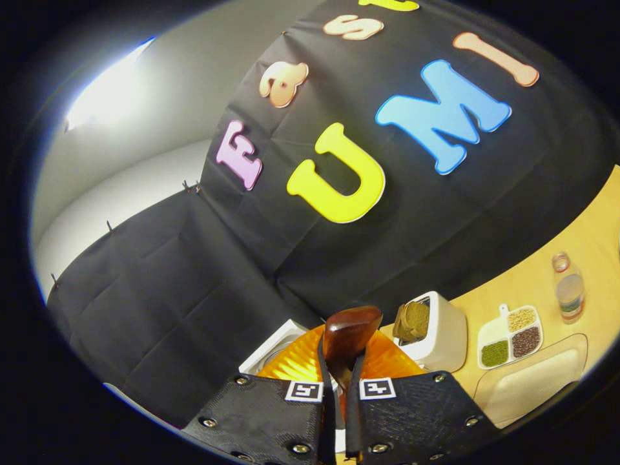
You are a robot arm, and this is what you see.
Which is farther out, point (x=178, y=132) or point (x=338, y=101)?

point (x=178, y=132)

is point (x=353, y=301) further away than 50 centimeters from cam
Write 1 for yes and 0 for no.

1

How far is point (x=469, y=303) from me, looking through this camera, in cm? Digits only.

50.4

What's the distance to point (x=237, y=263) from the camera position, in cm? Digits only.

101.0

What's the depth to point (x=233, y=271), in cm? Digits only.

103.2

